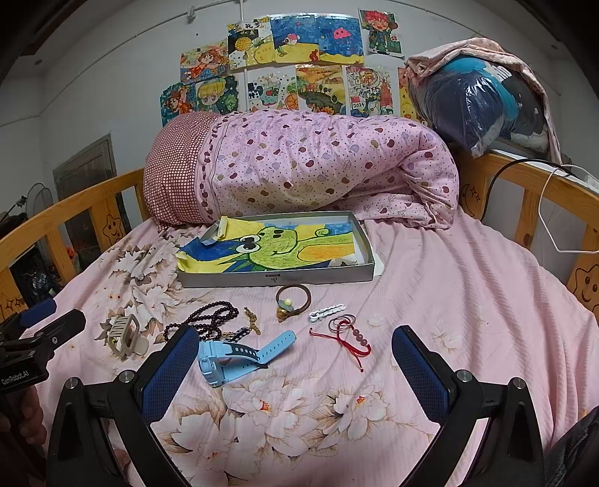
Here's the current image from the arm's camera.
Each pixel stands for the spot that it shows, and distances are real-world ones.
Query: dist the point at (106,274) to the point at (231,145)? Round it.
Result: 47 cm
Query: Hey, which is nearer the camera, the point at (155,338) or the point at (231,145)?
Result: The point at (155,338)
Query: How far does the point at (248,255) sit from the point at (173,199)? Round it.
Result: 32 cm
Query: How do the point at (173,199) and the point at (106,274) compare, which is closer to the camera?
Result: The point at (106,274)
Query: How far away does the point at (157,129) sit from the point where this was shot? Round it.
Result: 104 cm
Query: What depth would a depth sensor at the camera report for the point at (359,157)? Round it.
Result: 46 cm
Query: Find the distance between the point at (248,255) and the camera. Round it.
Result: 47 cm
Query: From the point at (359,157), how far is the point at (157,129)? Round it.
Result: 127 cm
